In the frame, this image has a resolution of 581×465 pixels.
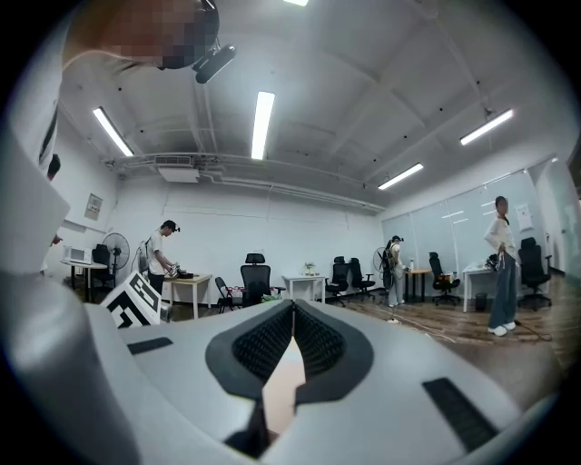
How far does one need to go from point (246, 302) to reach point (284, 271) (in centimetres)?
143.8

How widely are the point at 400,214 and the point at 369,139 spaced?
2.409m

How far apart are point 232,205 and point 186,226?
120.2 cm

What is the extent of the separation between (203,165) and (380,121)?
12.639 feet

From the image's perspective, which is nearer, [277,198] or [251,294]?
[251,294]

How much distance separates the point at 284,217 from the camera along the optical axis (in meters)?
3.452

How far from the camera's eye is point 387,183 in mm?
2778

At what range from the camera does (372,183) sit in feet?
13.625

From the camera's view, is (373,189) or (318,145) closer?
(318,145)

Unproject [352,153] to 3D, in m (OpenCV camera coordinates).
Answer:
(1.535, -2.055, 3.116)

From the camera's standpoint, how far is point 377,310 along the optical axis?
2366 millimetres

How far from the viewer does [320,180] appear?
12.804 feet

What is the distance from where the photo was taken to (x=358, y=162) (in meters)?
3.395

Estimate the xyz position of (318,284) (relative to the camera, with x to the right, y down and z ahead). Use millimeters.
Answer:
(629, 1320, 3348)

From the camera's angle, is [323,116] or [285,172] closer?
[323,116]

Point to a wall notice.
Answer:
(93,206)

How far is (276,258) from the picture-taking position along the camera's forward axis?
126.03 inches

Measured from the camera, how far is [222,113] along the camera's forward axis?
6.185ft
